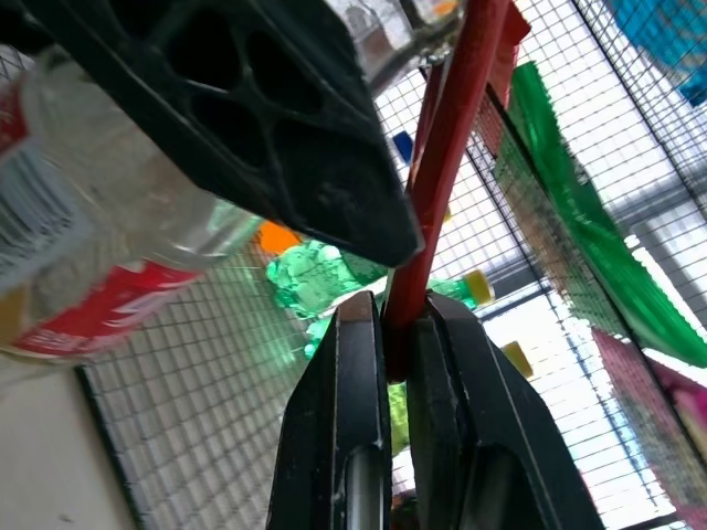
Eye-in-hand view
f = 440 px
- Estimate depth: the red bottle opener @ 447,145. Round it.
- Roughly 8 cm.
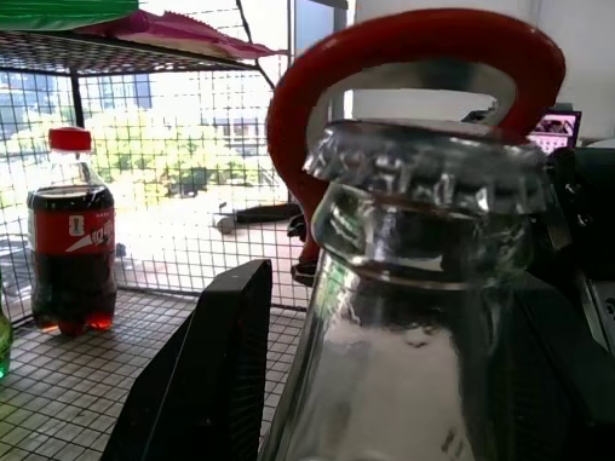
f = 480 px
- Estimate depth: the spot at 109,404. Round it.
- Roughly 29 cm.
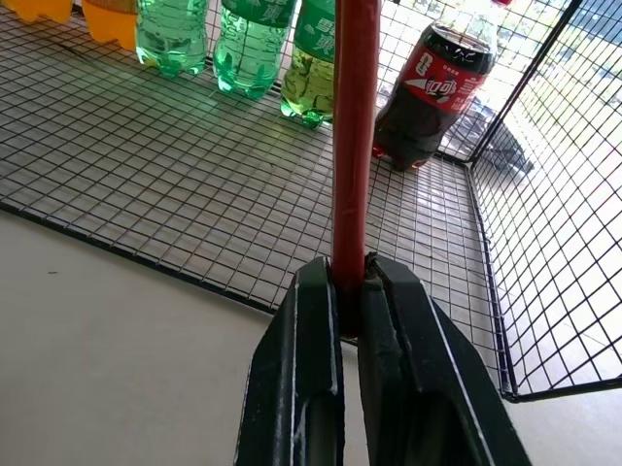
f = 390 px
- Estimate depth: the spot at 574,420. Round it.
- Roughly 20 cm.
